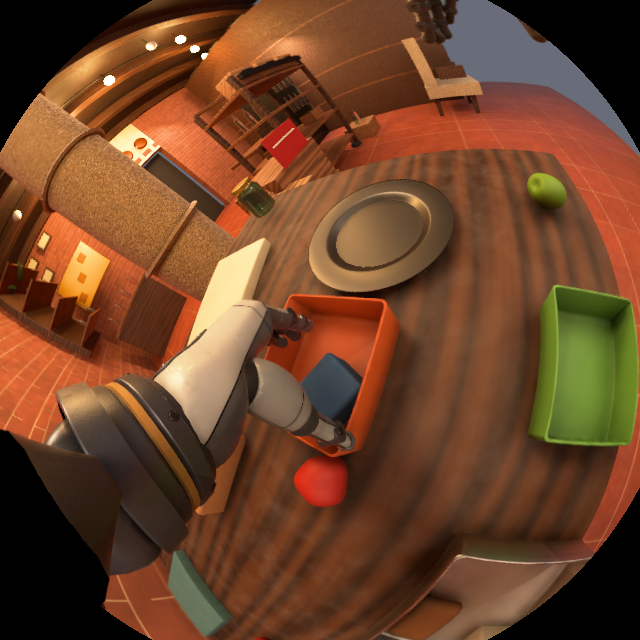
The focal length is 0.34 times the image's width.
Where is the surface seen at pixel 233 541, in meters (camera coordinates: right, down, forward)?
(-0.158, 0.405, 0.225)

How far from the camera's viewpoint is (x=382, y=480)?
184 millimetres

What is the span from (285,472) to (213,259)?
1.022 metres

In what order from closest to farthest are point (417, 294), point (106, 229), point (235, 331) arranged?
point (235, 331), point (417, 294), point (106, 229)

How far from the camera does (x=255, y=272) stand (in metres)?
0.463

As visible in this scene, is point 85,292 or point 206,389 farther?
point 85,292

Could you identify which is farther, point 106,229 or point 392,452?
point 106,229

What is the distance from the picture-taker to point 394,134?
6.358 feet

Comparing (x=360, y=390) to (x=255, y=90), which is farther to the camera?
(x=255, y=90)

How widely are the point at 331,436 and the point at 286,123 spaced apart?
1.516 m

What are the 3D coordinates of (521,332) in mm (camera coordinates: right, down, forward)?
(215, 13, 162)

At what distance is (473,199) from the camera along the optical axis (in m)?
0.249

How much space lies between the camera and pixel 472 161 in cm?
27.2

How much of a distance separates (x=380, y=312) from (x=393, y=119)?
3.780 metres

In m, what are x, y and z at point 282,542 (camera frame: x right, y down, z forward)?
(-0.054, 0.322, 0.193)

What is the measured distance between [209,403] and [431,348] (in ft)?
0.731

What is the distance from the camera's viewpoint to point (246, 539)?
0.716 feet

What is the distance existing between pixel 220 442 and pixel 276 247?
0.485m

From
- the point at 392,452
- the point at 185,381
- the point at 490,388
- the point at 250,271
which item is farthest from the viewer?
the point at 250,271

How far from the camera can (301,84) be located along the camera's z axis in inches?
89.01

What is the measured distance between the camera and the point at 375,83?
6.430 ft

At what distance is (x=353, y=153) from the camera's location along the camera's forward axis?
7.202ft

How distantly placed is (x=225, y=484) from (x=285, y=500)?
0.394ft
